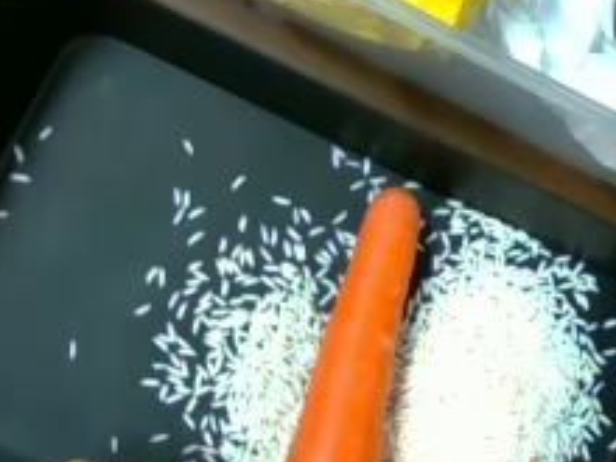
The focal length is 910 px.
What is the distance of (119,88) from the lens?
0.360 m

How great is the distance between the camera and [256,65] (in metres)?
0.338

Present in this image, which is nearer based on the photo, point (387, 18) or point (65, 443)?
point (387, 18)

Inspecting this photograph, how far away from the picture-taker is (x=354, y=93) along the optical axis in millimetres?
351

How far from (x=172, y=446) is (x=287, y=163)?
0.362ft

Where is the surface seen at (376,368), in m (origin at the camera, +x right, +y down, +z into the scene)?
(0.024, 0.047, 0.315)

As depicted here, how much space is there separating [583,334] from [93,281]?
0.590ft

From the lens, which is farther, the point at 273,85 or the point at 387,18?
the point at 273,85

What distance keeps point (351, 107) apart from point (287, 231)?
0.052 m

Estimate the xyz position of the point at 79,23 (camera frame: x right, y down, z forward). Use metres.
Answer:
(-0.078, -0.073, 0.357)

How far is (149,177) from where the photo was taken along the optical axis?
0.354 meters

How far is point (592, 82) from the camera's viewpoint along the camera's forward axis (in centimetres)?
31.8

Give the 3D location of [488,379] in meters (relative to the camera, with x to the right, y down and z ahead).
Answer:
(0.066, 0.055, 0.330)

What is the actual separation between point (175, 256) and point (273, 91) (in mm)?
69

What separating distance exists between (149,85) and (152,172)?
0.106 feet

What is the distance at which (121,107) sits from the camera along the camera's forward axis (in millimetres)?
359

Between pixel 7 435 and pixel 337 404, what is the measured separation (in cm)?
11.9

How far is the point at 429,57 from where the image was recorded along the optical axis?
29.0cm

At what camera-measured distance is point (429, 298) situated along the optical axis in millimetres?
339

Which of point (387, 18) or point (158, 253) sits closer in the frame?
point (387, 18)

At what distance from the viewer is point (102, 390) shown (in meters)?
0.345
